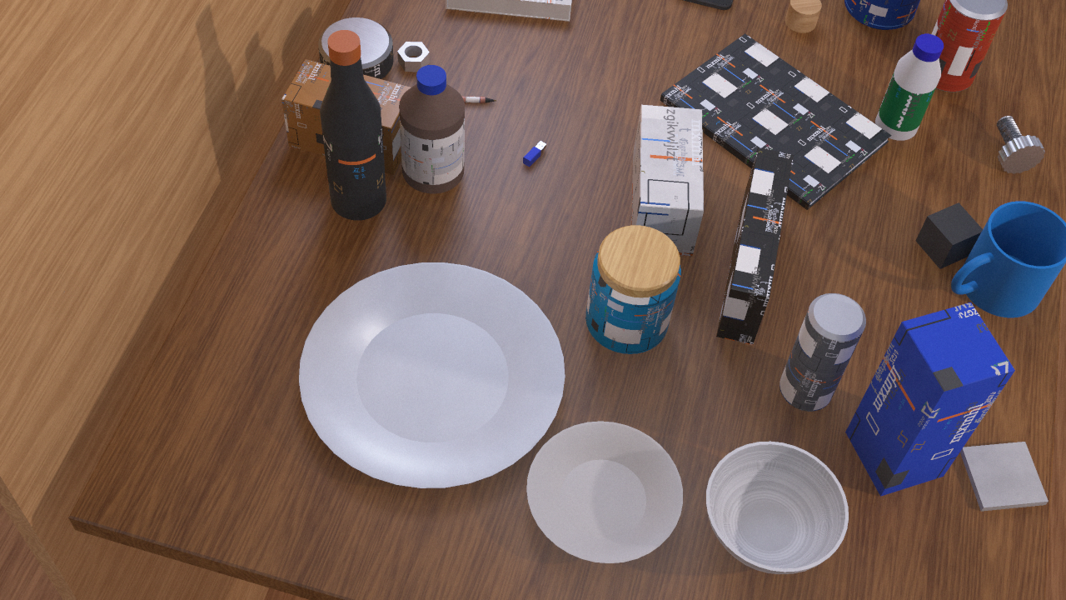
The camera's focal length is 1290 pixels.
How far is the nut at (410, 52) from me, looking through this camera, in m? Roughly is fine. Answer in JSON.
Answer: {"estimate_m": 1.5}
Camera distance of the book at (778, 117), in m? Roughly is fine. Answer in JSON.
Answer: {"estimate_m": 1.5}
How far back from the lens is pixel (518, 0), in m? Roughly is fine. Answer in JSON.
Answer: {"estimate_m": 1.5}
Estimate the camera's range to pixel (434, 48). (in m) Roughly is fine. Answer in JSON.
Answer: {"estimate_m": 1.5}
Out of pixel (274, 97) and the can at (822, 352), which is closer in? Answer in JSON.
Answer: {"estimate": "can at (822, 352)"}
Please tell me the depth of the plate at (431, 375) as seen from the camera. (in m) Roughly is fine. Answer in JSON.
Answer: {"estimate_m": 1.3}
